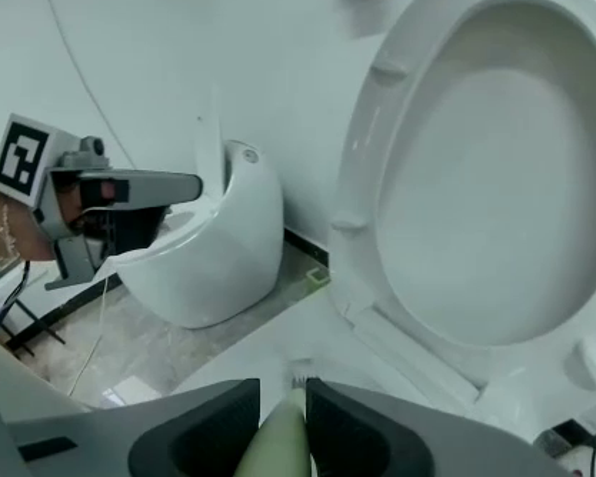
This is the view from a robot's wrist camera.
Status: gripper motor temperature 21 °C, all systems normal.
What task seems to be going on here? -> Cleaning a toilet with a brush
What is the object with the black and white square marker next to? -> It is next to the rounded white toilet in the background.
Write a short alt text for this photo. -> A gripper holds a pale green handle near an open white toilet, with another gripper and a second toilet behind.
How far does the point at x=396, y=97 lie from the point of view of this shot (centimeters)? Roughly is fine. Spell it out. -> twenty centimetres
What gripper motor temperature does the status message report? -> The status message reports a gripper motor temperature of 21 °C.
